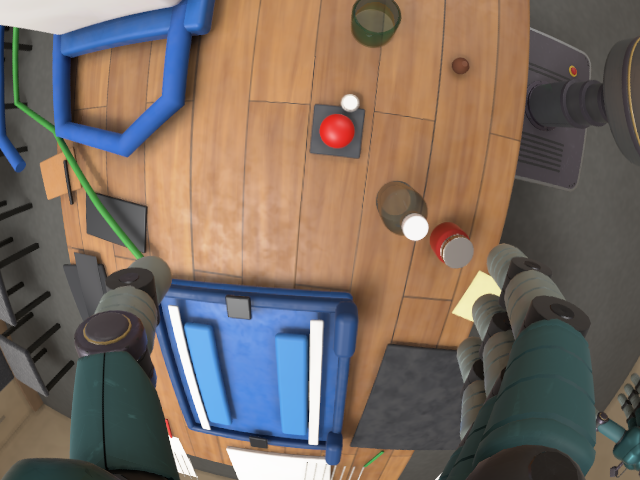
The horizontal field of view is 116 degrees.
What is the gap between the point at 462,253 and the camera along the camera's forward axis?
59.2 centimetres

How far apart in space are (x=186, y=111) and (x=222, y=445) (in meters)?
1.15

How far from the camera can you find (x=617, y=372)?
1717mm

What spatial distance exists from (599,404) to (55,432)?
5.62m

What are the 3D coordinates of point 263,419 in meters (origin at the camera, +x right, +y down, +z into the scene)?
(-0.178, 0.564, 0.877)

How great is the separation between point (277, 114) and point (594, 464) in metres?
3.92

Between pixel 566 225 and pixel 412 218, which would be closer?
pixel 412 218

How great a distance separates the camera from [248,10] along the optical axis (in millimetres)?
539

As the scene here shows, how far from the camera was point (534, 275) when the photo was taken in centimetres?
13.0

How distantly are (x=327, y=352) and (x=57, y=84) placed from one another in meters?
0.99

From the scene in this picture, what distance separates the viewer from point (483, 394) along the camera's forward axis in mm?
150

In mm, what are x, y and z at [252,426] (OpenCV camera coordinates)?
(-220, 608, 895)

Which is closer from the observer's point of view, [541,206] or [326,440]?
[326,440]

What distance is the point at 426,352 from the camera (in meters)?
0.77

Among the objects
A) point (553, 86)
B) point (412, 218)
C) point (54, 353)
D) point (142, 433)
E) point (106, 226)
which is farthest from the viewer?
point (54, 353)

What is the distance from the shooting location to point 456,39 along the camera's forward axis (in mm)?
530

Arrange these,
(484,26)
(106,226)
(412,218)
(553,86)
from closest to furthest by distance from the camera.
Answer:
(412,218)
(484,26)
(106,226)
(553,86)

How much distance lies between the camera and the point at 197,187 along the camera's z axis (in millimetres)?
679

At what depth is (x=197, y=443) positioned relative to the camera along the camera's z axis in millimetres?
1027

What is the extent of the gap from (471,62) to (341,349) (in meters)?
0.68

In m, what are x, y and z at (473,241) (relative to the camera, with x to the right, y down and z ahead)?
(0.356, 0.003, 0.676)

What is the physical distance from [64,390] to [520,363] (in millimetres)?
3753

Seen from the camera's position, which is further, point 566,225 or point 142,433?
point 566,225
